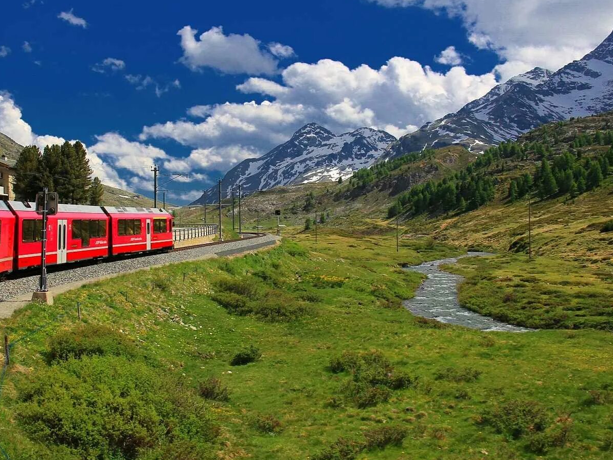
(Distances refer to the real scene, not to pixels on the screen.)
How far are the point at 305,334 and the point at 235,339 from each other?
5.12m

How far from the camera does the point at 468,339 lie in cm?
3474

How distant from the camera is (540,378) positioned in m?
26.3

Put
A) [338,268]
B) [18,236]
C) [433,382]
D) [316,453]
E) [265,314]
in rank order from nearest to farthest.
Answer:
[316,453] < [433,382] < [18,236] < [265,314] < [338,268]

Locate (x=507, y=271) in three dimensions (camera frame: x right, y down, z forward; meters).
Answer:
(26.83, 5.54, 77.14)

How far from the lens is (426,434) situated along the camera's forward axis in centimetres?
2032

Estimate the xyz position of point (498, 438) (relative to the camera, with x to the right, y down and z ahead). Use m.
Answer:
(6.54, 7.16, 19.93)

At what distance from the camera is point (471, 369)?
2761cm

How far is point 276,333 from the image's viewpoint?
34971 mm

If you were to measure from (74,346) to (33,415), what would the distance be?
485cm

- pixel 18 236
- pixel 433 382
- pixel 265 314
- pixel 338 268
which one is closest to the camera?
pixel 433 382

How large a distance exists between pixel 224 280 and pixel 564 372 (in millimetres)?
24296

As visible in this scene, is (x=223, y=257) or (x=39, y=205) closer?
(x=39, y=205)

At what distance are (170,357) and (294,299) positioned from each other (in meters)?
18.7

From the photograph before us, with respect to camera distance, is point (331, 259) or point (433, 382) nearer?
point (433, 382)

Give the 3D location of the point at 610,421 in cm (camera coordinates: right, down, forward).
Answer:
(1075, 680, 2088)

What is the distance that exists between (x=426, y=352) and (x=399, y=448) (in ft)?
41.0

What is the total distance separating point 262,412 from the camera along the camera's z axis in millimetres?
21942

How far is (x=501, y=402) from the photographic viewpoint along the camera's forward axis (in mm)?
23135

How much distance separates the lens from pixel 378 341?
33822mm

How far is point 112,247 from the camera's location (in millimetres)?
44486

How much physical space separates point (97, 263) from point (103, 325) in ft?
69.6

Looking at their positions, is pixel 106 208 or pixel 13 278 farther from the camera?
pixel 106 208
